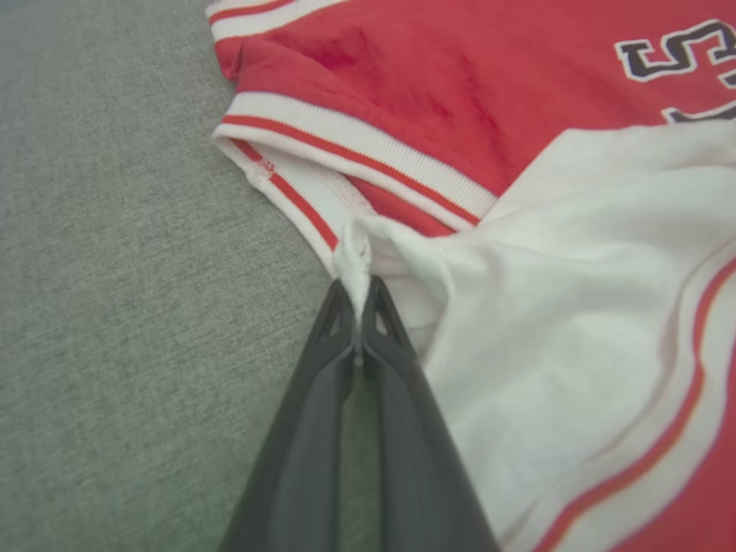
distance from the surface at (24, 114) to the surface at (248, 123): 10.2 centimeters
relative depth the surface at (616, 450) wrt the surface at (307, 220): -2.4 centimeters
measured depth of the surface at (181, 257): 10.8 centimeters
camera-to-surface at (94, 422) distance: 9.0 centimeters
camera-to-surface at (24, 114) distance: 13.2 centimeters
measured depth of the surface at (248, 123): 11.1 centimeters
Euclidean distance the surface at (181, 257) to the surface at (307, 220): 3.9 centimeters
